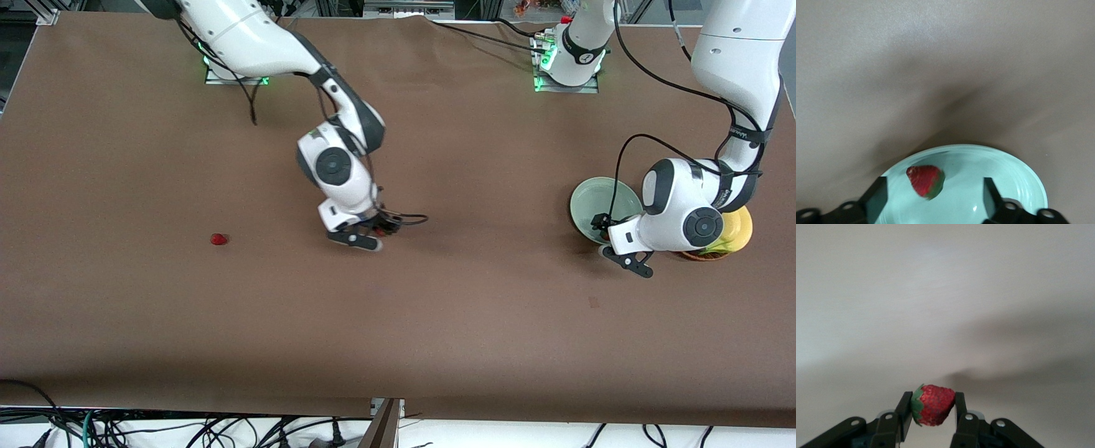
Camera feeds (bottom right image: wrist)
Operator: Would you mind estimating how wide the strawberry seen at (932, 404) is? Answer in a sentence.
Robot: The true width of the strawberry seen at (932, 404) is 0.032 m.
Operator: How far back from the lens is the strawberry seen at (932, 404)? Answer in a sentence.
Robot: Seen from the camera, the strawberry seen at (932, 404) lies at a depth of 0.132 m.
